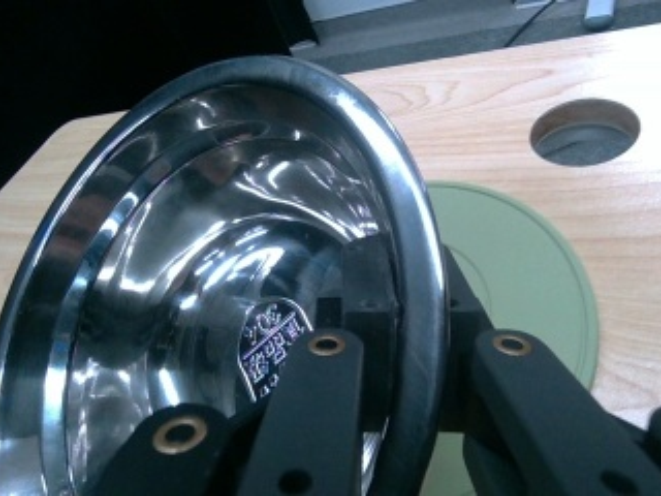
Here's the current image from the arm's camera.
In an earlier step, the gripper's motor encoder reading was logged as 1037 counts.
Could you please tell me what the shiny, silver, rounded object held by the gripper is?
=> A metal bowl
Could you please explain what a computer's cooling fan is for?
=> A cooling fan moves air through a computer to carry heat away from its parts.
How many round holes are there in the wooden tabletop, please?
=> There is one round hole in the tabletop.
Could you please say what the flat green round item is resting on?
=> The flat green round item is resting on the wooden table.
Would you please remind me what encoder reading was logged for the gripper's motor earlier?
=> The gripper's motor encoder reading was logged as 1037 counts.
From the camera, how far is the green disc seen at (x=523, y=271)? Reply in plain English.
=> The camera is 184 mm from the green disc seen at (x=523, y=271).
